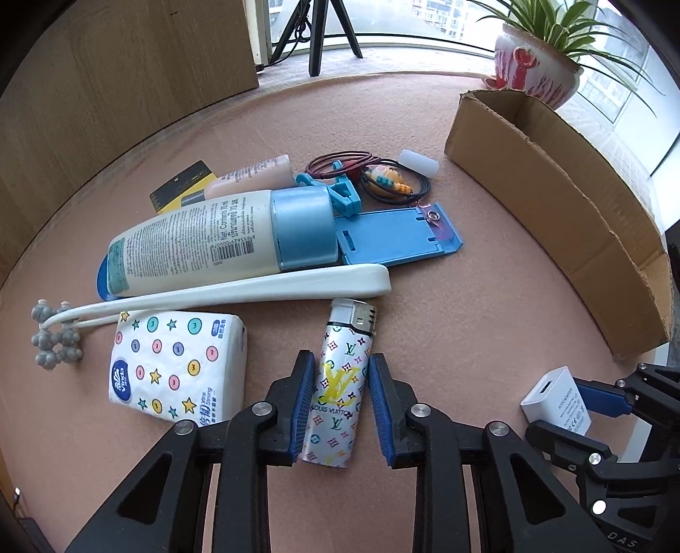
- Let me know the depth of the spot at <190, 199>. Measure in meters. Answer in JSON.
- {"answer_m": 0.135}
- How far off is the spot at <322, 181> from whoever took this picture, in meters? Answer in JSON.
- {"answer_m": 0.163}
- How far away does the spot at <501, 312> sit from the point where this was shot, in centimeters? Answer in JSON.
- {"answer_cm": 14.0}
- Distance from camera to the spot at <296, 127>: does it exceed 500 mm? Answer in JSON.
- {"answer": false}
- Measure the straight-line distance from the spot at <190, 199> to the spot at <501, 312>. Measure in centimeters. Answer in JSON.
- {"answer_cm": 20.2}
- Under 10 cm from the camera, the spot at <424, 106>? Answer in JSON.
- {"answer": false}
